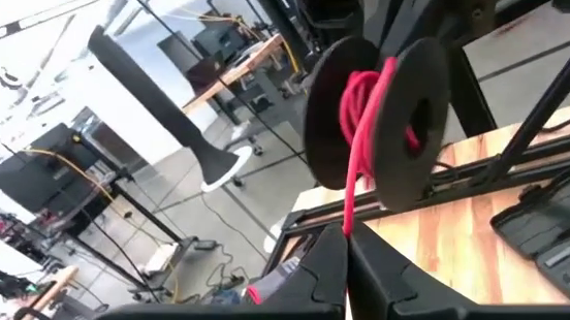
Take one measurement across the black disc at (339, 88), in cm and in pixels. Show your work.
Real size ≈ 6.0 cm
Edge pixels: (316, 178), (353, 37)
Apparent size = sqrt((353 - 316)^2 + (178 - 37)^2) = 146 px
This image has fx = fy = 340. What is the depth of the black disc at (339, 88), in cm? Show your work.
Distance = focal length * real size / apparent size = 340 * 6.0 / 146 = 14.0 cm
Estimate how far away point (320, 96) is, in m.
0.130
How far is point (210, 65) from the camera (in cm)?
330.6
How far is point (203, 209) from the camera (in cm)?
397.2
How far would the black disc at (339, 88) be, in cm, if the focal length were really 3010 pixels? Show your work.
Distance = focal length * real size / apparent size = 3010 * 6.0 / 146 = 123.7 cm
